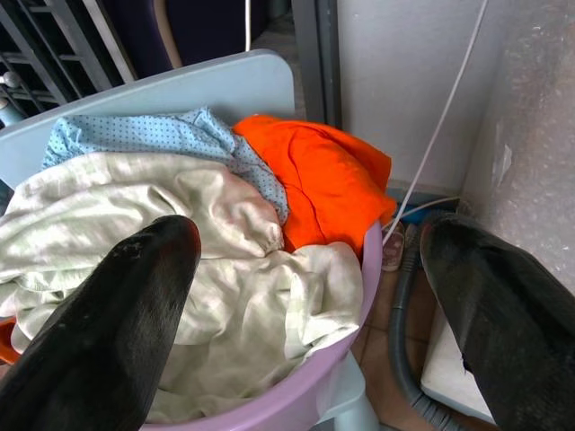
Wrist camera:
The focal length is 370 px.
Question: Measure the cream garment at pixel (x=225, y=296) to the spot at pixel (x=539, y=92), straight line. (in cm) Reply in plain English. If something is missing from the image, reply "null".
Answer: ~28.0 cm

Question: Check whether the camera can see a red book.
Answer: no

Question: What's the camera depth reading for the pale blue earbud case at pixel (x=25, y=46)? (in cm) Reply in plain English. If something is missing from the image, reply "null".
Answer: null

